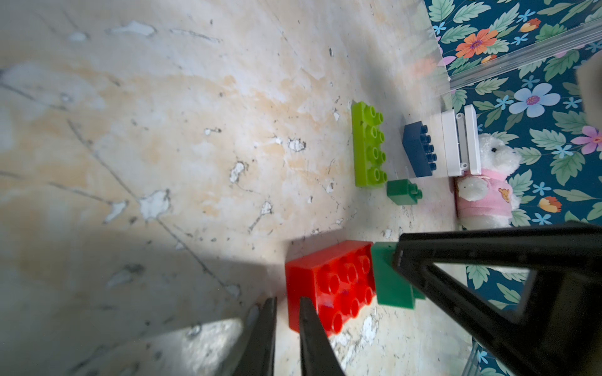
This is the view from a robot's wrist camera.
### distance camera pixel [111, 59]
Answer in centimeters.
6.5 centimeters

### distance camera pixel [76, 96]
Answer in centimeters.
5.9 centimeters

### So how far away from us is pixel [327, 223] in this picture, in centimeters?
13.5 centimeters

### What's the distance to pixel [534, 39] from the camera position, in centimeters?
56.5 centimeters

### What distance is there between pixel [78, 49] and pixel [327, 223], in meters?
0.127 meters

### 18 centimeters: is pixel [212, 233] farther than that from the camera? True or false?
false

